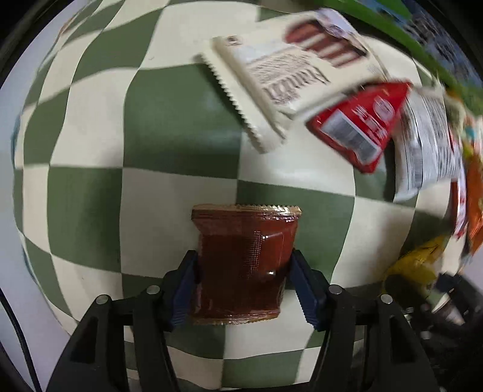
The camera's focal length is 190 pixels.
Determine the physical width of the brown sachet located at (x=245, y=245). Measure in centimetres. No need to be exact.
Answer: Around 5 centimetres, I'd say.
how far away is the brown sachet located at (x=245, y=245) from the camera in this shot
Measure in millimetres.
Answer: Maybe 95 millimetres.
